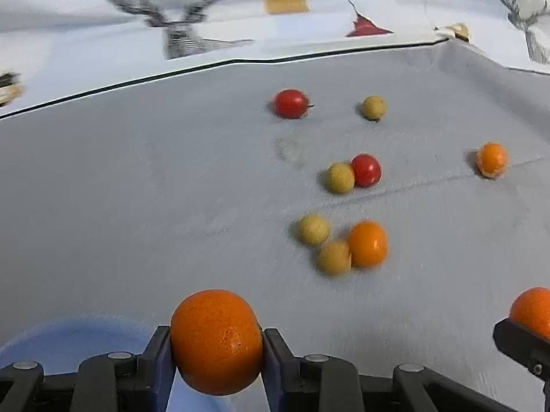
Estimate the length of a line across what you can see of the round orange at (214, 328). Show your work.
Actual span ≈ 3.5 cm
Edge pixels: (209, 289), (223, 394)
Span in pixels = √((223 − 209)² + (394 − 289)²) = 106 px
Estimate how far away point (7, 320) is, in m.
0.31
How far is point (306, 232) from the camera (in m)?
0.36
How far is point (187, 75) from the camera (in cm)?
46.8
